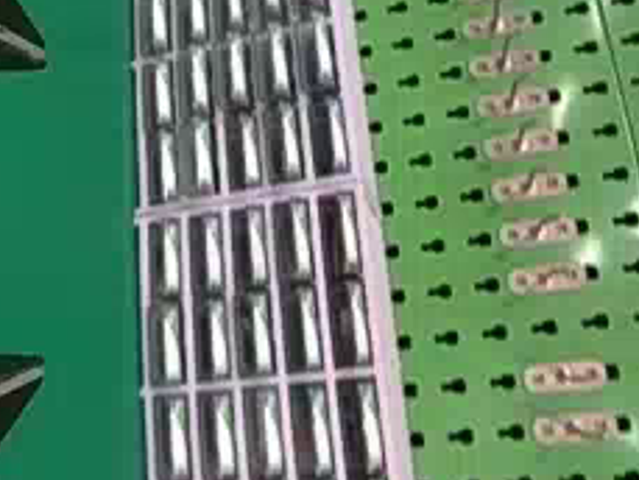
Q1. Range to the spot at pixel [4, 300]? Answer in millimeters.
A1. 401 mm

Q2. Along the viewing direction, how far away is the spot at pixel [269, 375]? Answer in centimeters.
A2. 52.6 cm

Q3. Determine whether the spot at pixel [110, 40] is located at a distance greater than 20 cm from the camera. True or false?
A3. true

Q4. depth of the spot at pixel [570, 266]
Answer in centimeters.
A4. 63.5 cm

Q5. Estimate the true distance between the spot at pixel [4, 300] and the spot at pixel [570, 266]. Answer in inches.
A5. 20.8 in

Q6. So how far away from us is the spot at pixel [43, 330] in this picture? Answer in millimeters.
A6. 435 mm

